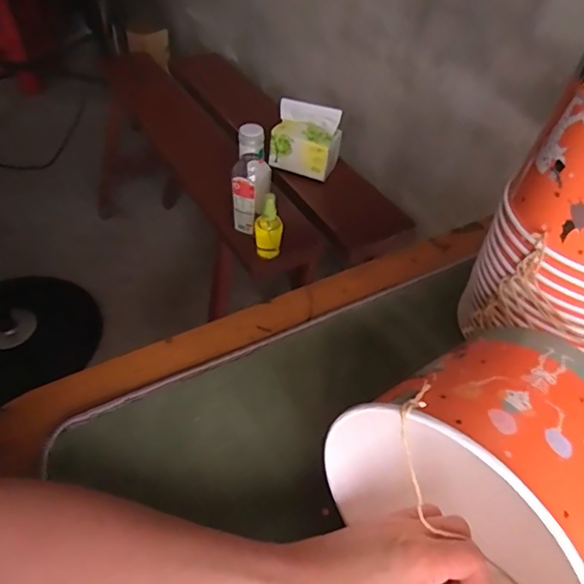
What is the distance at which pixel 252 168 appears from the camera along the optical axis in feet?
2.716

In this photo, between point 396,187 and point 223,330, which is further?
point 396,187

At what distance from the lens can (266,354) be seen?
46.9 cm

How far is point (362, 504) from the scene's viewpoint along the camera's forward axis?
34.6cm

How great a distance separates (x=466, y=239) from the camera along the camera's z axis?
1.986ft

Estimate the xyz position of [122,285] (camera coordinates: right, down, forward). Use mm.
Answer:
(-502, -21, 1485)

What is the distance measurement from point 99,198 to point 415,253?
1.249m

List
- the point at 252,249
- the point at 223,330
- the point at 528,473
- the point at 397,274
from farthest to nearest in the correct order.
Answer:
the point at 252,249, the point at 397,274, the point at 223,330, the point at 528,473

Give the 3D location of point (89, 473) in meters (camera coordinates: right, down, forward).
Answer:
(-0.155, 0.139, 0.391)

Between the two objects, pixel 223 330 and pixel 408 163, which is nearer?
pixel 223 330

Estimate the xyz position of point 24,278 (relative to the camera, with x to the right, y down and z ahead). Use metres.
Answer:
(-0.740, -0.038, 1.387)

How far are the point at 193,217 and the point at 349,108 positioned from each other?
679 mm

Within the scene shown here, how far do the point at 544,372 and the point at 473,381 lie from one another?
4.6 centimetres

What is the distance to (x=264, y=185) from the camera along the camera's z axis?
2.770 ft

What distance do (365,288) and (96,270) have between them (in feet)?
3.711

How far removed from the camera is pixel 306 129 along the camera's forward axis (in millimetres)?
988

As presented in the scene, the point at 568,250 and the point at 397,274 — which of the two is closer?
the point at 568,250

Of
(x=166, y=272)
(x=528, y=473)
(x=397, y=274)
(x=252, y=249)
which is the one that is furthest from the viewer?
(x=166, y=272)

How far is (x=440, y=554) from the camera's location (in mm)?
299

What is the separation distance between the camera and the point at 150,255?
1.543m

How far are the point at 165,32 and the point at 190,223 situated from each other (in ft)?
3.136

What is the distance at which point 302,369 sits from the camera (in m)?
0.462

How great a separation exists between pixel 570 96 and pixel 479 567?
316mm
